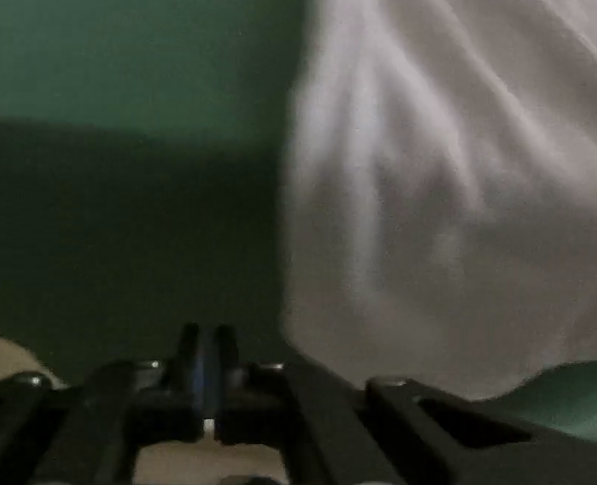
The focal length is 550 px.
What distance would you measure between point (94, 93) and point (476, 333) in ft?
0.456

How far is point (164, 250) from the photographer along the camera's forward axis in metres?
0.170

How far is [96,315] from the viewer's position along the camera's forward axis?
0.196m

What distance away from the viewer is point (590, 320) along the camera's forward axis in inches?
6.33

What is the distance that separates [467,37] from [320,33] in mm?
50

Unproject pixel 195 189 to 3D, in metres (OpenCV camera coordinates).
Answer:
(-0.029, -0.015, 0.155)

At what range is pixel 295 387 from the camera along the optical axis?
93 millimetres

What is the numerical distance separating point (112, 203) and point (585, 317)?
153mm

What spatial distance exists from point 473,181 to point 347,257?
0.041 metres

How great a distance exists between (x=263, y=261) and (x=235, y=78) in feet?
0.186

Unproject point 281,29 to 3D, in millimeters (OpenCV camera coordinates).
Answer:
(-5, -70, 173)

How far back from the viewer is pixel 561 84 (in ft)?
0.523

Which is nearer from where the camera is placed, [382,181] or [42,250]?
[382,181]

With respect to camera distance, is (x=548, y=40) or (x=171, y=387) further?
(x=548, y=40)

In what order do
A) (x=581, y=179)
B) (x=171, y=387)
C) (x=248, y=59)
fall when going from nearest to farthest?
1. (x=171, y=387)
2. (x=581, y=179)
3. (x=248, y=59)

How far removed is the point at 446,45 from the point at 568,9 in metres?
0.075

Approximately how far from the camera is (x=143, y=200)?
158 mm

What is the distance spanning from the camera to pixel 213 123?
15.4 centimetres

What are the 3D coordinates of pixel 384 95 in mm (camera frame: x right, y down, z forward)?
(25, -41, 153)

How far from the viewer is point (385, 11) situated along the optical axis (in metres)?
0.172

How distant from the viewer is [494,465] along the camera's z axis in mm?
68

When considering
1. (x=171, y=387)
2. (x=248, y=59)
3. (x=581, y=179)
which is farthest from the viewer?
(x=248, y=59)
